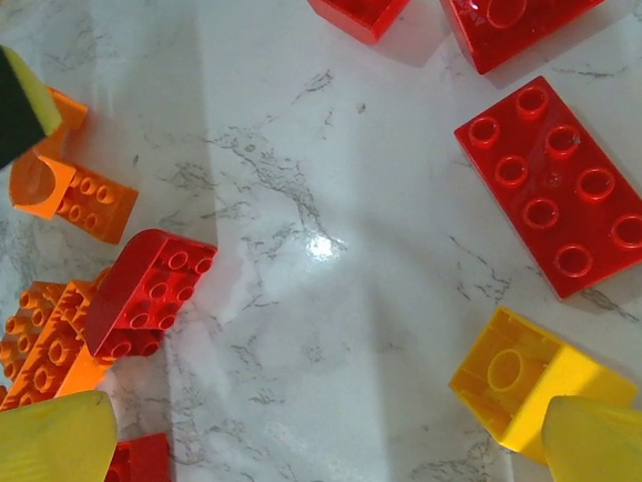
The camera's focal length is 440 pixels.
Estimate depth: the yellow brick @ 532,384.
about 11.2 cm
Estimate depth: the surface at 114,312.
about 18.4 cm
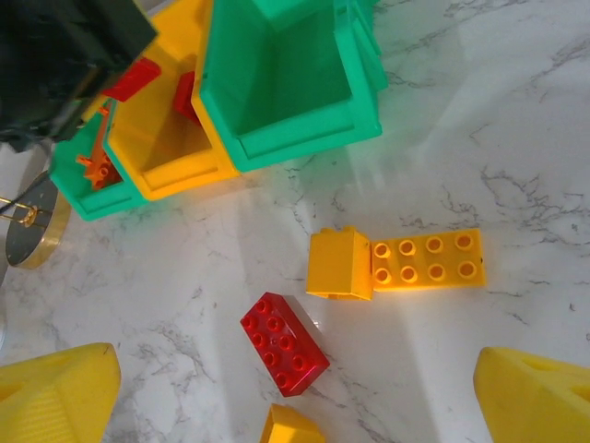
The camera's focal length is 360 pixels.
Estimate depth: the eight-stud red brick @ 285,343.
about 23.6 cm
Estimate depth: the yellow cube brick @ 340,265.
about 21.8 cm
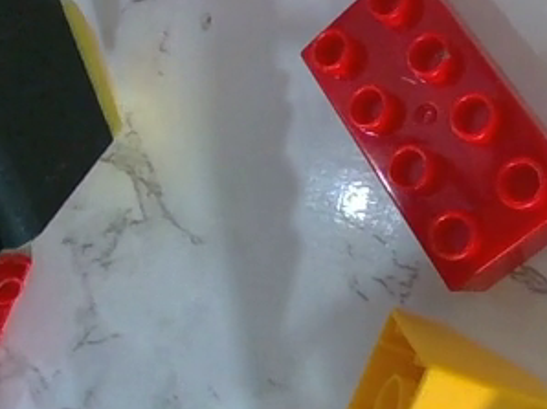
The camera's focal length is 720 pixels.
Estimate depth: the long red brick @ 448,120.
about 13.6 cm
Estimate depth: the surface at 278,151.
about 18.4 cm
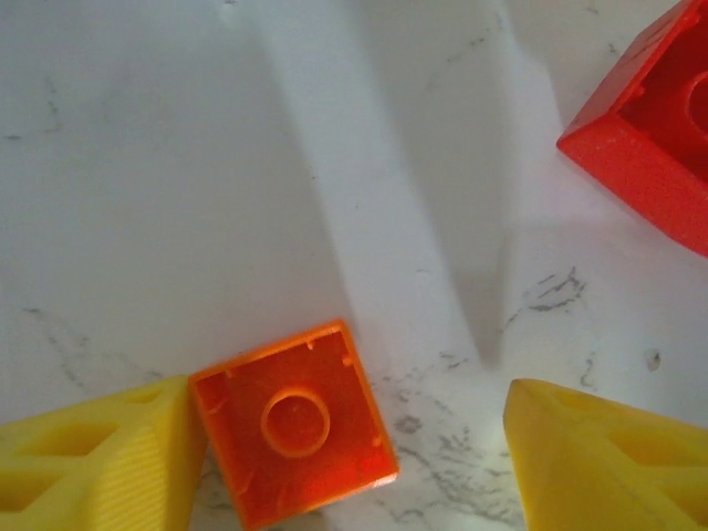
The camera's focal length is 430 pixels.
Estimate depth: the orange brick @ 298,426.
about 8.5 cm
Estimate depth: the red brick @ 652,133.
about 7.6 cm
